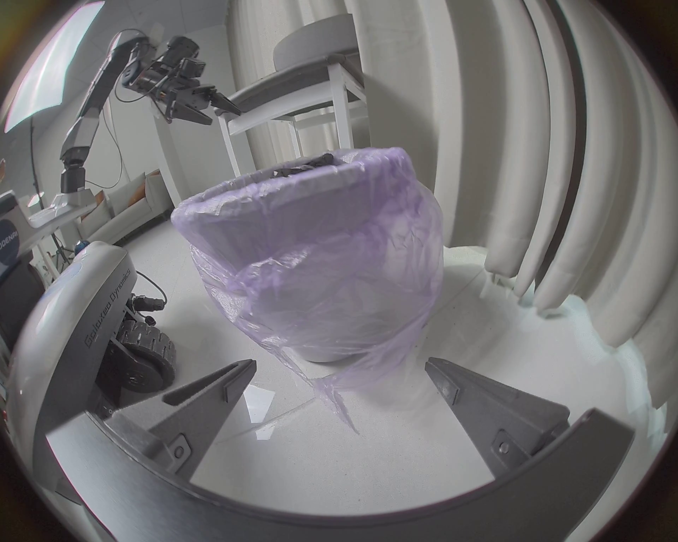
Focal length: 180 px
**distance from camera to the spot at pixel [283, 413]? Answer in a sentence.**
From the lens, the spot at pixel [283, 413] is about 19.5 cm away.

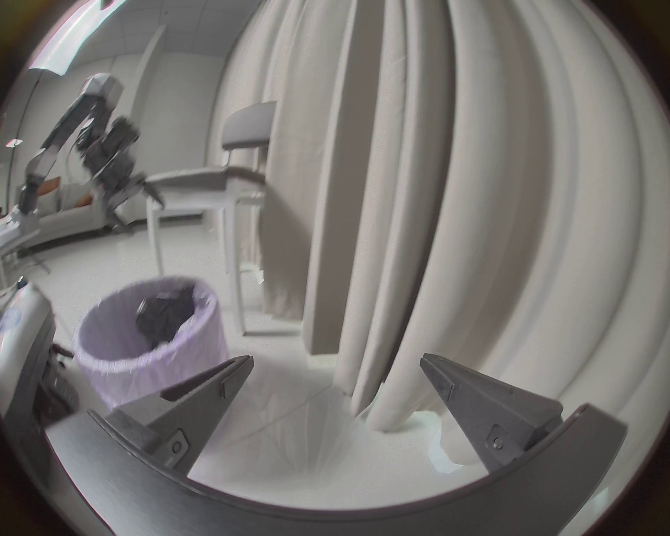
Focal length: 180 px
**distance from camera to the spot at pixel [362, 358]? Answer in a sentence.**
From the lens, the spot at pixel [362, 358] is about 28.0 cm away.

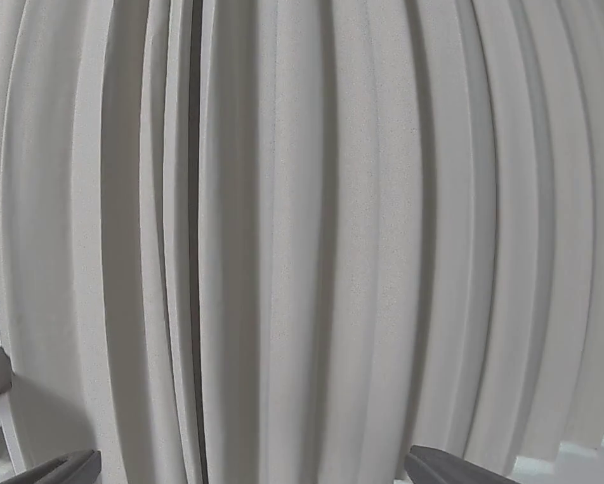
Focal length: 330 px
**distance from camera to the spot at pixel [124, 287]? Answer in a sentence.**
From the lens, the spot at pixel [124, 287] is about 60.8 cm away.

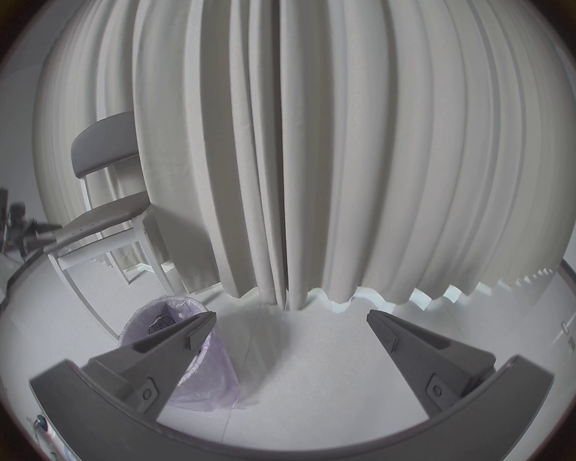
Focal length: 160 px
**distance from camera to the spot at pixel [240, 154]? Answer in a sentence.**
From the lens, the spot at pixel [240, 154] is about 34.2 cm away.

